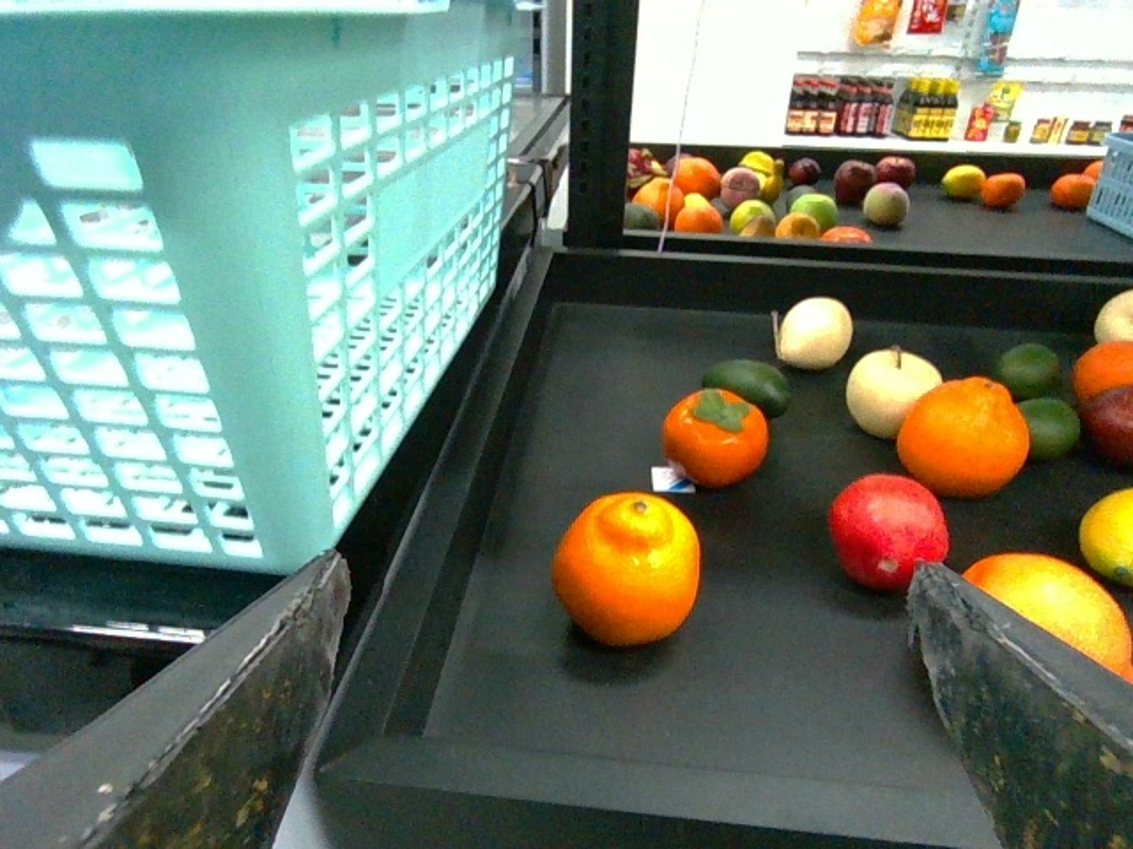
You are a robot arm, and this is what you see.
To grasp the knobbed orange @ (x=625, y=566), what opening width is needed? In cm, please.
10
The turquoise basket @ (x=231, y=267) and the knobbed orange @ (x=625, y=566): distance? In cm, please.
29
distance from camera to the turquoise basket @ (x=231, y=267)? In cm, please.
20
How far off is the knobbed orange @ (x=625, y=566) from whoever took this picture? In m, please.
0.42
